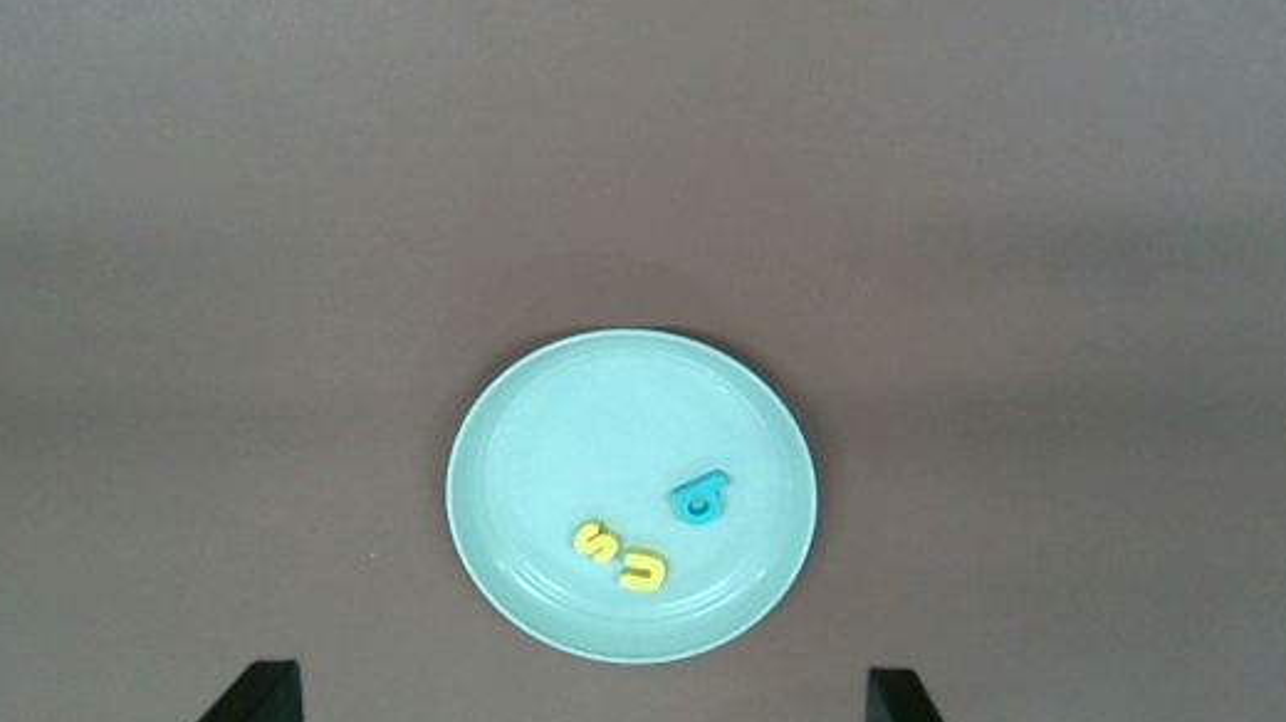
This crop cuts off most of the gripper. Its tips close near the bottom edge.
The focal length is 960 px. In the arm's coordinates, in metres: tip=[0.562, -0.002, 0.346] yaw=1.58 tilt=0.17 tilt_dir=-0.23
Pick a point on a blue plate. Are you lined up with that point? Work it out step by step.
Blue plate: at (614, 564)
Spot straight below the gripper: (654, 271)
Offset right in the picture ≈ -0.026 m
Offset up in the picture ≈ -0.169 m
Picture right, in the arm's axes = (cos(yaw), sin(yaw)) = (cos(1.58), sin(1.58)) = (-0.009, 1.000)
Picture up, in the arm's axes = (-sin(yaw), cos(yaw)) = (-1.000, -0.009)
Move = offset right × picture right + offset up × picture up = -0.026 × (-0.009, 1.000) + (-0.169) × (-1.000, -0.009) = (0.169, -0.024) m
Target = tip + move = (0.562, -0.002) + (0.169, -0.024) = (0.731, -0.026) m
Distance to move = √(0.169² + (-0.024)²) = 0.171 m
Lined up (within 0.02 m)? 0.171 ≥ 0.02, so no
